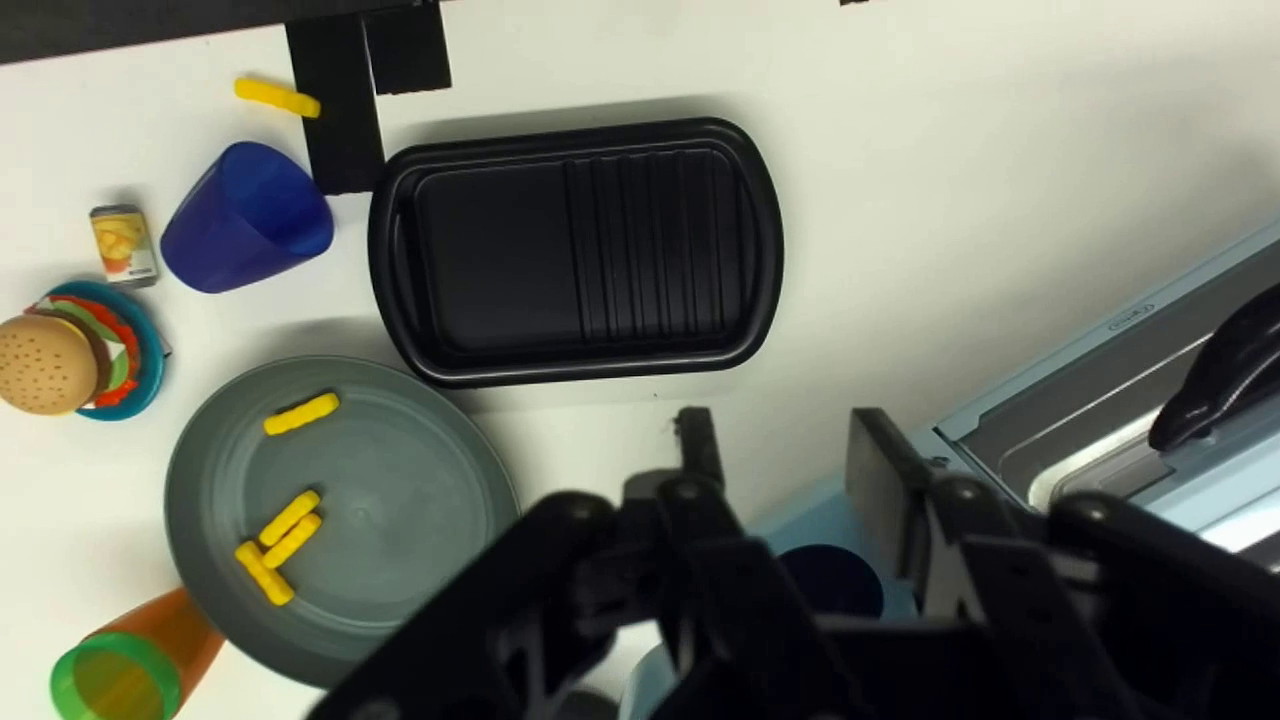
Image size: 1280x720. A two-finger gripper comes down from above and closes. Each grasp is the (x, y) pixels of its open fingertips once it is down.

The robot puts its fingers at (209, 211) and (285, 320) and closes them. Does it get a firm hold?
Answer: No

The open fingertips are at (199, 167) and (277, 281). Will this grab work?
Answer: Yes

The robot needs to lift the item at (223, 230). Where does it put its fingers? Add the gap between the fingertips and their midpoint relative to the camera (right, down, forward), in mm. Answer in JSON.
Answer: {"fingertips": [[183, 176], [284, 288]], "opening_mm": 88, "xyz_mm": [-255, -80, 458]}

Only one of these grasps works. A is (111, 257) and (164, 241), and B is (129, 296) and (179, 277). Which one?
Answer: A

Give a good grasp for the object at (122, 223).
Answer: [[121, 187], [163, 302]]

